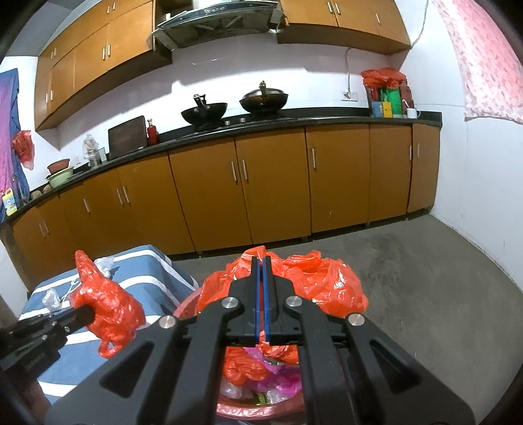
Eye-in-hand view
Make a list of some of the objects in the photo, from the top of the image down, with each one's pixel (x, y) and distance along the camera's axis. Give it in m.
- black wok: [263, 100]; 1.073 m
- white mug: [412, 113]; 1.070 m
- black wok: [204, 113]; 1.074 m
- black cutting board: [129, 136]; 1.367 m
- red bottle: [153, 139]; 1.385 m
- clear plastic bag: [104, 264]; 0.379 m

